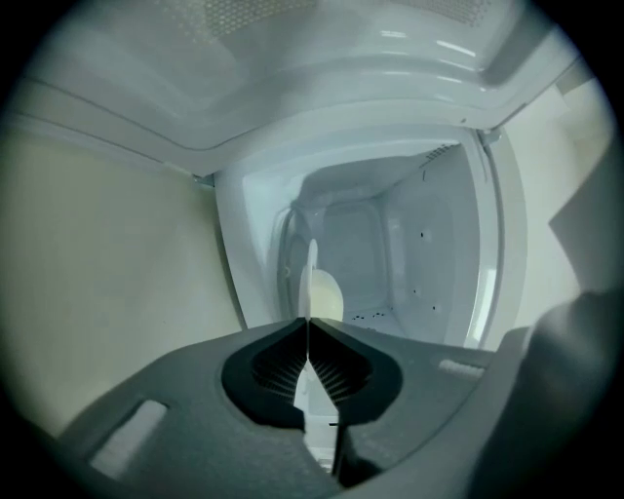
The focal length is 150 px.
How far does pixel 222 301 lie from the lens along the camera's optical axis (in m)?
0.122

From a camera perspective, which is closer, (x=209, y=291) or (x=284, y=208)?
(x=209, y=291)

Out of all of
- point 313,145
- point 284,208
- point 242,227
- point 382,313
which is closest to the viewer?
point 313,145

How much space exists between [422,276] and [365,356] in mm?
219

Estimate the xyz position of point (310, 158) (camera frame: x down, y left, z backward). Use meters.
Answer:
(-0.066, 0.000, -0.100)

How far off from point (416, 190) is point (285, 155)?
0.575 feet

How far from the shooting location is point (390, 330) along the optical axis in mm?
270

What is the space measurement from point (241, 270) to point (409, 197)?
24.0 cm

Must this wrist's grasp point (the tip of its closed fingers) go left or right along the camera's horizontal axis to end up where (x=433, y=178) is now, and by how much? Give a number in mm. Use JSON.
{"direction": "right", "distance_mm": 121}

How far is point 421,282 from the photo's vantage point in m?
0.212

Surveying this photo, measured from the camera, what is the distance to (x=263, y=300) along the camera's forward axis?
11.7 cm

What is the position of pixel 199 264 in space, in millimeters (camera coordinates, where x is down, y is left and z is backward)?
(15, 92, -104)

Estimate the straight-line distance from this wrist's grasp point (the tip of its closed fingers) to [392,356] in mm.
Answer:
64

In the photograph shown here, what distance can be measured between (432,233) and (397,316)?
0.222 meters

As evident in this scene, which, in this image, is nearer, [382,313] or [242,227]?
[242,227]

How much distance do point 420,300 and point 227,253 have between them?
0.965ft

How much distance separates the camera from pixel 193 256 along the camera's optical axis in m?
0.099

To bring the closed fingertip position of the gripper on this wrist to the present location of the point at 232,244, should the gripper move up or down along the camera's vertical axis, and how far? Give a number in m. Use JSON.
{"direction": "up", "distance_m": 0.056}

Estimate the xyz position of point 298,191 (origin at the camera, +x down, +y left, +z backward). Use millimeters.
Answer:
(-80, 17, -203)

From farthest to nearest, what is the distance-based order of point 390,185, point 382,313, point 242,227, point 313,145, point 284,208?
point 382,313, point 390,185, point 284,208, point 242,227, point 313,145

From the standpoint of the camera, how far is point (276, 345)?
0.073 metres

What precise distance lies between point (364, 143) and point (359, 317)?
1.195 feet

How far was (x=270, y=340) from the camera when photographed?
7.4 centimetres

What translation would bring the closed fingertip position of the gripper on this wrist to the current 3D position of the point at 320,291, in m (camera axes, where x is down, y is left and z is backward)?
(-0.007, -0.002, -0.037)

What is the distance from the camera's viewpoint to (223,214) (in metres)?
0.106

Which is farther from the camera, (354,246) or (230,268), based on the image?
(354,246)

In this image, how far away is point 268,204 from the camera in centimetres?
13.8
